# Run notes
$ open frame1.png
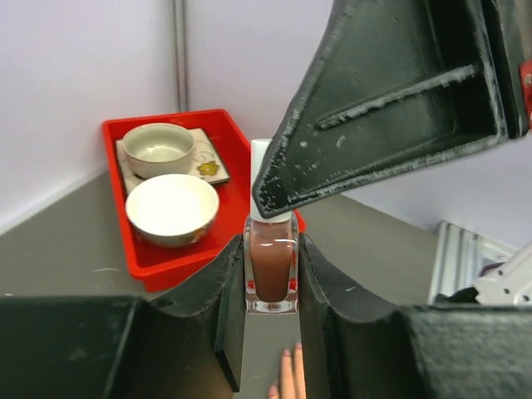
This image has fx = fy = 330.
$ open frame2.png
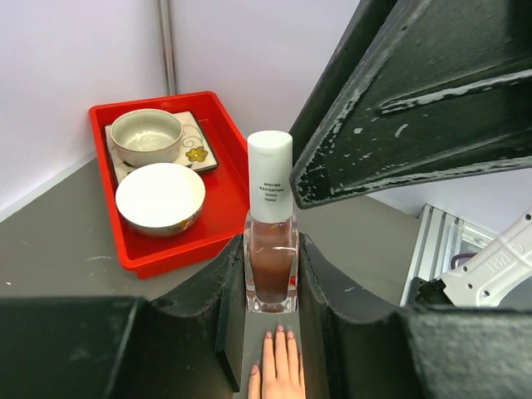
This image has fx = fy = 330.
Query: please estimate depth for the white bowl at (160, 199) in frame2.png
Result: Its depth is about 61.3 cm.
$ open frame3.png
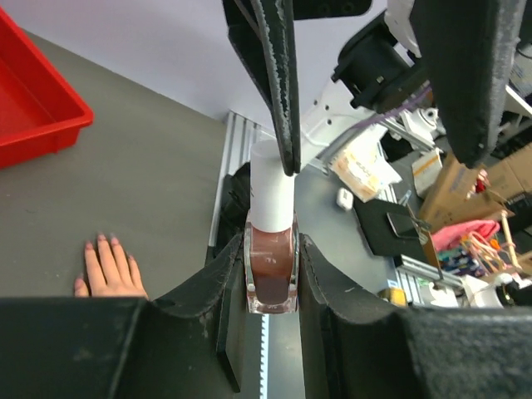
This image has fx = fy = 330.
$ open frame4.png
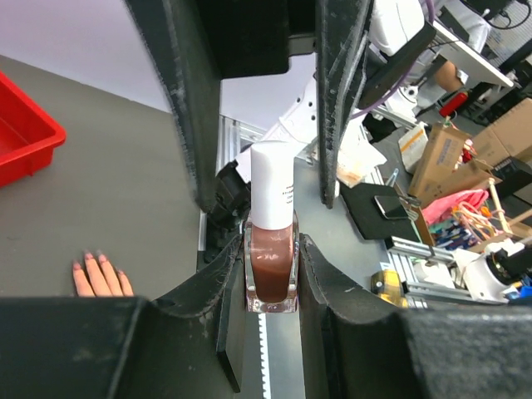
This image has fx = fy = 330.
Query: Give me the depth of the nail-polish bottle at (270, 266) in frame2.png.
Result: Roughly 11.6 cm from the viewpoint.
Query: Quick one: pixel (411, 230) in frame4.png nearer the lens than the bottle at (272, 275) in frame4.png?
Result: no
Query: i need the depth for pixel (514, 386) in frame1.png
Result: About 2.8 cm from the camera.
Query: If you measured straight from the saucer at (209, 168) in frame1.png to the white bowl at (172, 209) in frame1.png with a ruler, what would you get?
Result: About 17.3 cm, straight-line.
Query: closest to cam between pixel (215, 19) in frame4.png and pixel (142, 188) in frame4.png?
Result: pixel (215, 19) in frame4.png
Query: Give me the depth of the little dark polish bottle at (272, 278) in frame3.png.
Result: 11.7 cm from the camera.
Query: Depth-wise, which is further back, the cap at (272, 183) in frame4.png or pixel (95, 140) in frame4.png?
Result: Pixel (95, 140) in frame4.png, I'd say.
